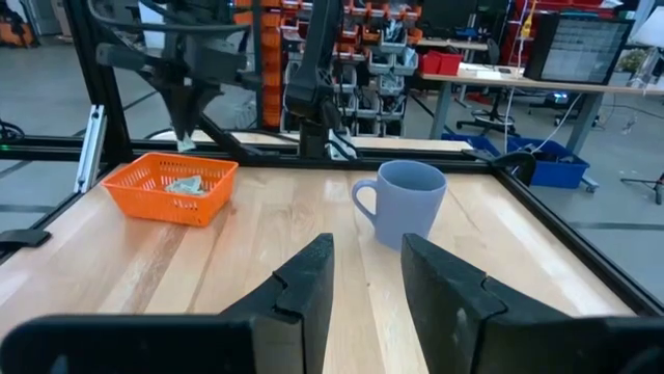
Does reaching the blue cup located at (420,198) mean moving the hand left or right?
I'd say right.
distance camera the blue cup located at (420,198)
Report lengths in centimetres.
Close to 40.1 centimeters.
